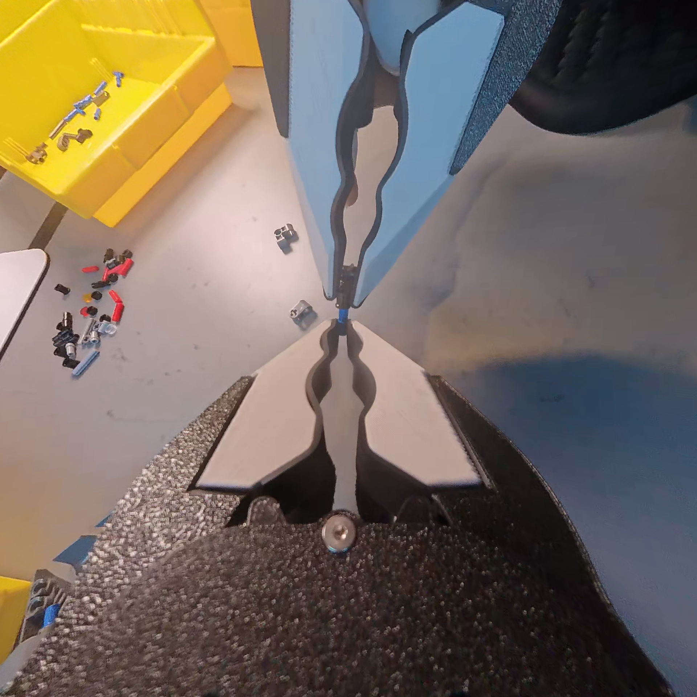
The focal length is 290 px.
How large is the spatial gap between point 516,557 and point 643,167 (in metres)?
0.241

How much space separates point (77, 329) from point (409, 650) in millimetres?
323

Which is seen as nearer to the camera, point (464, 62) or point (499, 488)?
point (499, 488)

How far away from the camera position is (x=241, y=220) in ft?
0.815

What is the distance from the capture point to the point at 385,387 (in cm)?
9.1

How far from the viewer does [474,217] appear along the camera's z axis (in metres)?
0.193

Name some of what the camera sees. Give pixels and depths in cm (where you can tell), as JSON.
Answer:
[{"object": "yellow bin", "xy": [125, 125], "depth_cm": 24.6}, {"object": "small blue pin", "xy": [341, 316], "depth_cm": 14.2}, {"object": "dark sleeve", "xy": [618, 64], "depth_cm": 18.2}, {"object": "white board", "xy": [19, 290], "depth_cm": 28.5}, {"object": "grey table", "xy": [196, 407]}]

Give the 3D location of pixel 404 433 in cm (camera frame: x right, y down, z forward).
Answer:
(1.5, 2.2, 7.6)

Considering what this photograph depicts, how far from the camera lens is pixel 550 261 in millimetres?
169

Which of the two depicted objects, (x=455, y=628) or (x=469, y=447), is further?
(x=469, y=447)

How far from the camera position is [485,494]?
6.3 cm

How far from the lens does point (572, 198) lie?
0.591 ft

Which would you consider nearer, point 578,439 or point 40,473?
point 578,439

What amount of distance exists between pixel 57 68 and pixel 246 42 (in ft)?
0.904

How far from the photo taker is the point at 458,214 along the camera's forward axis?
0.197 metres

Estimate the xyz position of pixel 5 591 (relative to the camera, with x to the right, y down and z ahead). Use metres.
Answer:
(-0.173, 0.123, 0.148)

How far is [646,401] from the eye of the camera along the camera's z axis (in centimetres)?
13.5
